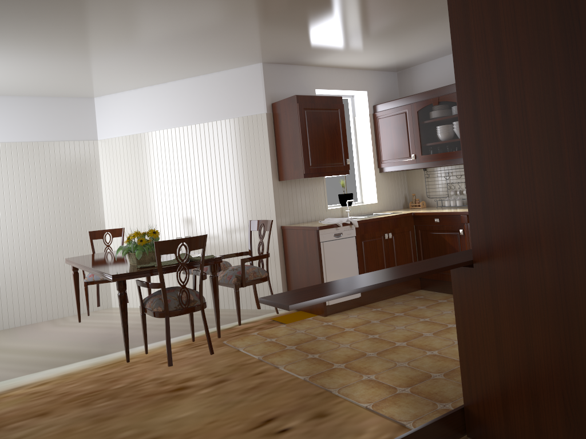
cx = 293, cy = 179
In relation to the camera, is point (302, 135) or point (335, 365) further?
point (302, 135)

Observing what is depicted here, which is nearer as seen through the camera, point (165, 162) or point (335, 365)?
point (335, 365)

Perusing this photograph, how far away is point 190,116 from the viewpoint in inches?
212

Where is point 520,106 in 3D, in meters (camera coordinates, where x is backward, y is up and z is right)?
(-1.94, 0.28, 0.87)

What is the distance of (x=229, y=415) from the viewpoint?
272 cm

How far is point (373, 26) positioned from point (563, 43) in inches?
99.9

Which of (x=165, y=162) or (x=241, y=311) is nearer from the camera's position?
(x=241, y=311)

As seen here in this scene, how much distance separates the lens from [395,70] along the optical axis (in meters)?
5.97

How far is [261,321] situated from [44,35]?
2.94 metres

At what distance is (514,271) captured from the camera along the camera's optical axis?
2.01 metres

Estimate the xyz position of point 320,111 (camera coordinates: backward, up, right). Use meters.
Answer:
(-4.81, 0.65, 0.26)

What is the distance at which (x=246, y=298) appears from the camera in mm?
5138

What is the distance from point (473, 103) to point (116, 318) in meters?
4.47

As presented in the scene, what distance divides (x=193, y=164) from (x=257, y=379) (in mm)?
2718

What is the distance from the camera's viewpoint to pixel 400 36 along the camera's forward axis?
4.56m

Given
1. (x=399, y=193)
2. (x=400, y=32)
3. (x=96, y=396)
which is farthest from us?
(x=399, y=193)

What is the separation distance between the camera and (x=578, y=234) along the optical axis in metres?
1.79

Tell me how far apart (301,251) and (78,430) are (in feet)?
8.12

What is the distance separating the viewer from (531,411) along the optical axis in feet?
6.51

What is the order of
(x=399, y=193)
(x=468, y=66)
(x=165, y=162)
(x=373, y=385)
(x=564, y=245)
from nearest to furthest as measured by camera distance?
(x=564, y=245) < (x=468, y=66) < (x=373, y=385) < (x=165, y=162) < (x=399, y=193)

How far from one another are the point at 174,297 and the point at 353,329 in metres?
1.61

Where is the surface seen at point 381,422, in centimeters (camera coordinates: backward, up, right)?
(-248, -119, 43)

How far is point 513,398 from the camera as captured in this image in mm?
2044
